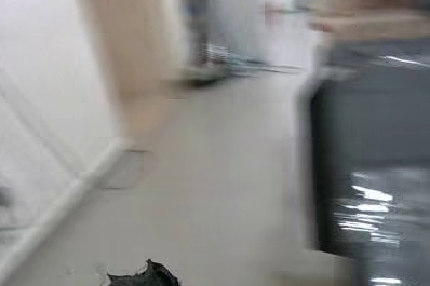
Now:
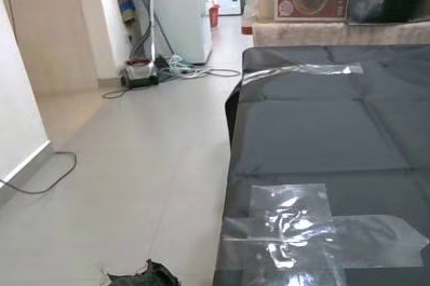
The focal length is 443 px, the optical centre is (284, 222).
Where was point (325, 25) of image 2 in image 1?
[402, 17]
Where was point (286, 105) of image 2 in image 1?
[381, 96]
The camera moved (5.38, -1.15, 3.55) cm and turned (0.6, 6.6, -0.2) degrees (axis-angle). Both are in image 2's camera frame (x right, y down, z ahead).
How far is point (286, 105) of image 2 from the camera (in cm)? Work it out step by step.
In image 1: (381, 96)
Lens distortion: small
Without the rotation = (381, 96) rotated by (-0.6, -6.6, 0.2) degrees = (329, 103)
Shift in x = 329 - 286 = 43 px
Pixels from centre = 329 - 284 = 45 px
Depth = (focal length × move right - pixels from centre × move ahead) / shift = (443 × 5.38 - 45 × 3.55) / 43 = (2383.34 - 159.75) / 43 = 2223.59 / 43 = 51.7 cm
